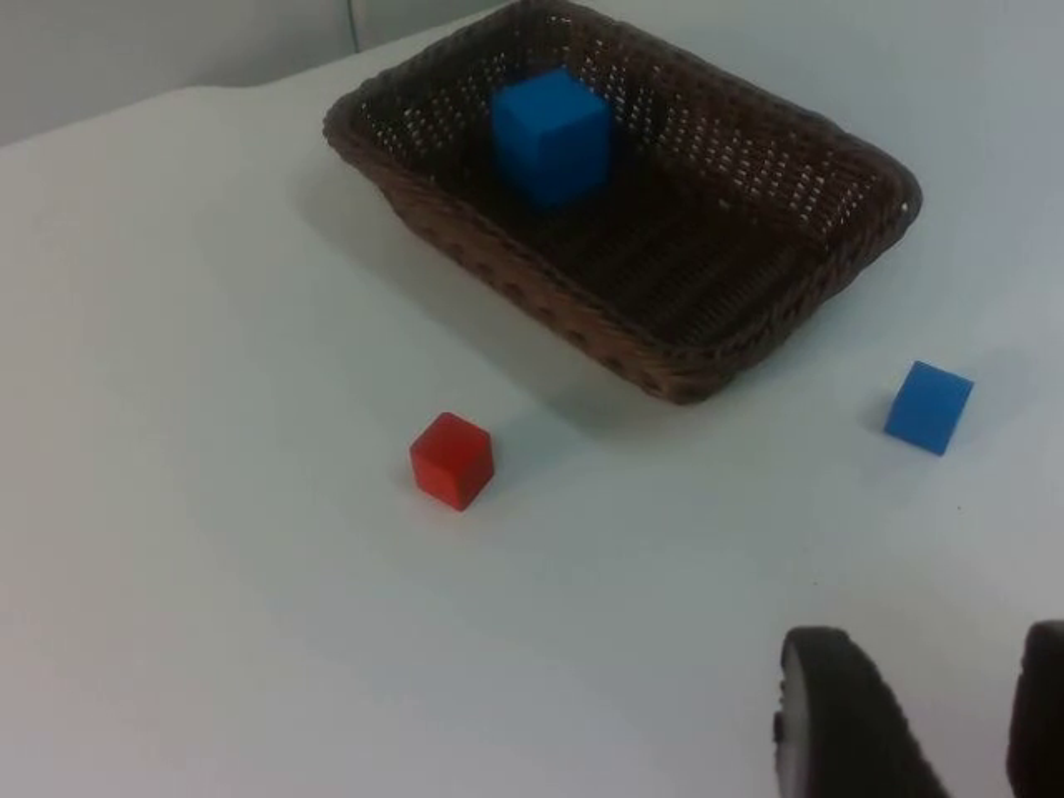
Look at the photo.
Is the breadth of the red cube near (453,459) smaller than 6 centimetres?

yes

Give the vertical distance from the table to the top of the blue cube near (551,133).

7.1 centimetres

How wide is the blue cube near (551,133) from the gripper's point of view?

6.7 centimetres

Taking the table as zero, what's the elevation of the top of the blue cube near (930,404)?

2.8 centimetres

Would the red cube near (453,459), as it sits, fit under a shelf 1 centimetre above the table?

no

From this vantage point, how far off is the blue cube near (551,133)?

55.8 centimetres

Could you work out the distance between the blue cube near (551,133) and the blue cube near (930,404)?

24.3 centimetres

